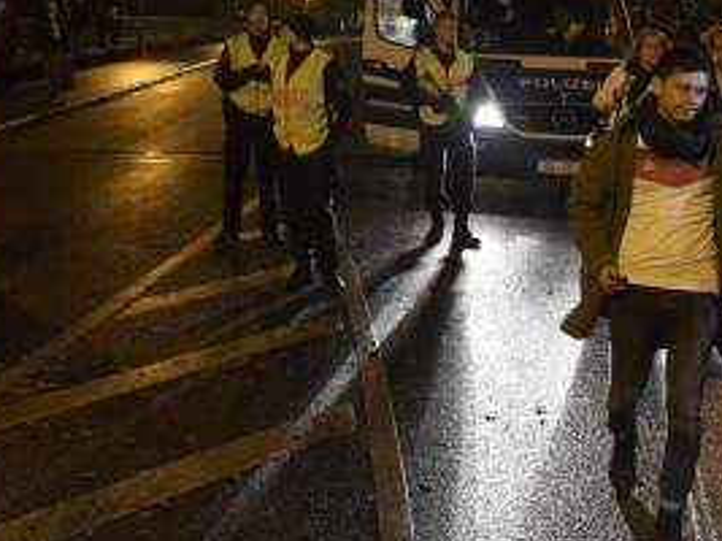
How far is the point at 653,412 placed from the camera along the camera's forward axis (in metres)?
7.44

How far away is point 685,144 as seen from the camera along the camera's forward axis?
17.7 ft

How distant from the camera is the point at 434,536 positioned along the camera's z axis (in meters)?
5.72

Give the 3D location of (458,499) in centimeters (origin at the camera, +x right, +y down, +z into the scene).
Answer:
(37, 88, 615)

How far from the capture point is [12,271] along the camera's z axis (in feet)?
35.5

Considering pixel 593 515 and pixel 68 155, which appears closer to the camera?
pixel 593 515

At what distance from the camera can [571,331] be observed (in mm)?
5688

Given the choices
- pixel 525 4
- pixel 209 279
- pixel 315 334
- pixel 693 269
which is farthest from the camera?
pixel 525 4

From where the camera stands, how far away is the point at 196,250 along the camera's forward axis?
11809 millimetres

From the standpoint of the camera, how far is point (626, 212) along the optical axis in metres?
5.53

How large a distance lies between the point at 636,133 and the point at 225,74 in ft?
21.1

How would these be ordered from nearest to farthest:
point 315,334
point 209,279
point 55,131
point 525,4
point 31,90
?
point 315,334
point 209,279
point 525,4
point 55,131
point 31,90

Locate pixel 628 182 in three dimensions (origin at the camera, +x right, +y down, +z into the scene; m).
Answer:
(0.93, -0.31, 5.52)

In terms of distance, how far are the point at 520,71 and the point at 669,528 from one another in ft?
33.9

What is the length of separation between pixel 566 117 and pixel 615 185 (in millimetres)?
9828

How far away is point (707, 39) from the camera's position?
10570 millimetres

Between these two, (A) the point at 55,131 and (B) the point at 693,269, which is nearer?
(B) the point at 693,269

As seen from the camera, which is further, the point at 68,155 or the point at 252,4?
the point at 68,155

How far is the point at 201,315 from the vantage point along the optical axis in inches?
373

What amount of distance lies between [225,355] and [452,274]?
9.53 feet

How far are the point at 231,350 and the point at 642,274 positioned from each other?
3530 mm

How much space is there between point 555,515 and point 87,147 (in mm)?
14519

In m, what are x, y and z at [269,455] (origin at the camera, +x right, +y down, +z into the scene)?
(-0.38, 0.77, 6.66)
